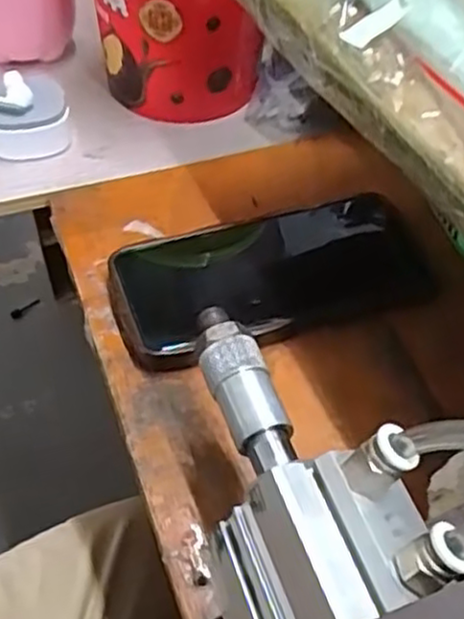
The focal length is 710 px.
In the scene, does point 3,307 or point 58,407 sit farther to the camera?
point 3,307

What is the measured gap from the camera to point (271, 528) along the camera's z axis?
21.2 centimetres

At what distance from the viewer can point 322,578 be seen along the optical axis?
20.7cm

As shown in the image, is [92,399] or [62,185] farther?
[92,399]

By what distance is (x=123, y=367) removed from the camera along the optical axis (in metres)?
0.35

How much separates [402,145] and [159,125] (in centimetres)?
25.1

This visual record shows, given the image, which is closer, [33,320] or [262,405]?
[262,405]

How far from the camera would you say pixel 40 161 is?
453 mm

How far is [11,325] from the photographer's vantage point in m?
1.29

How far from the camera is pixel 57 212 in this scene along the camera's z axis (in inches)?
16.47

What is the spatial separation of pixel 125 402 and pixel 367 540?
162mm

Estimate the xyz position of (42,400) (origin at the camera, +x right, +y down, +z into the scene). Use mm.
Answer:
(-317, 152, 1158)

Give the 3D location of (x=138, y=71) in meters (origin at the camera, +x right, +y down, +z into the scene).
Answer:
(-0.061, -0.153, 0.464)

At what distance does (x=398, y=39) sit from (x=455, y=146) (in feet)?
0.20

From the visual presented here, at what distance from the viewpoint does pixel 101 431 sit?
1.19m

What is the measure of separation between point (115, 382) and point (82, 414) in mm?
868

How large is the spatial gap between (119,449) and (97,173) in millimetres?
830

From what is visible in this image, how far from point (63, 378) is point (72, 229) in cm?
80.7

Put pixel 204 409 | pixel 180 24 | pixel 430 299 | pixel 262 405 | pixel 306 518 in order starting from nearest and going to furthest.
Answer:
pixel 306 518, pixel 262 405, pixel 204 409, pixel 430 299, pixel 180 24

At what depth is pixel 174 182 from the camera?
1.452ft

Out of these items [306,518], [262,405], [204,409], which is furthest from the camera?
[204,409]

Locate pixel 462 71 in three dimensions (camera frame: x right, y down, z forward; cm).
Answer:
(7.9, -8.2, 25.6)

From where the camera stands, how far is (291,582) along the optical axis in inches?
8.31
